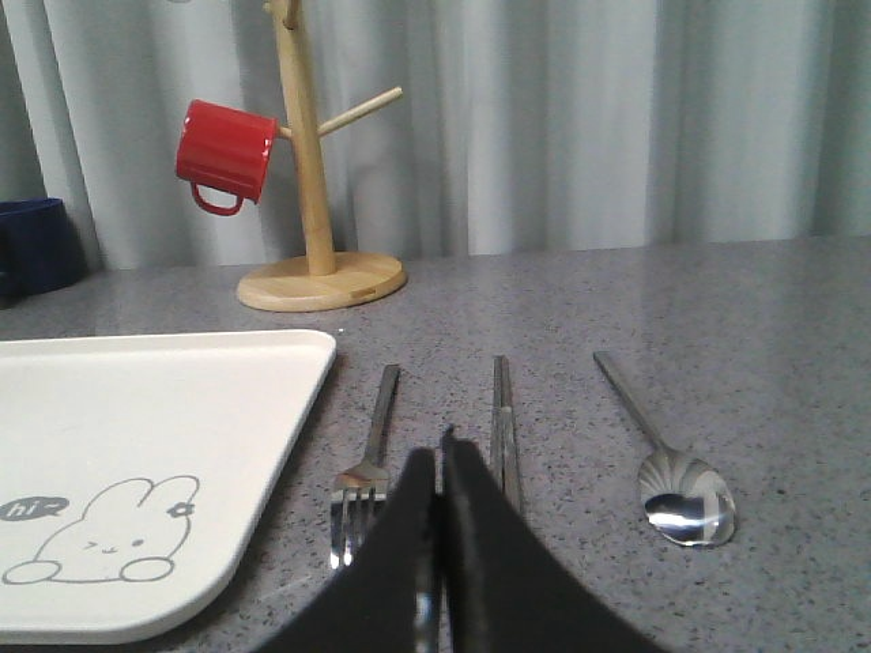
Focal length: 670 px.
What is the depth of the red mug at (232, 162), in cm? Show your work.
True size ≈ 6.6 cm
Opposite edges: (178, 149), (265, 171)
Size in pixels = √((265 - 178)² + (171 - 149)²) = 90 px
Distance from the camera = focal length × true size / size in pixels = 670 × 6.6 / 90 = 49.1 cm
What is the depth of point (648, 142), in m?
0.633
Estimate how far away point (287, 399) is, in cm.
39.3
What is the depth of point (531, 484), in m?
0.302
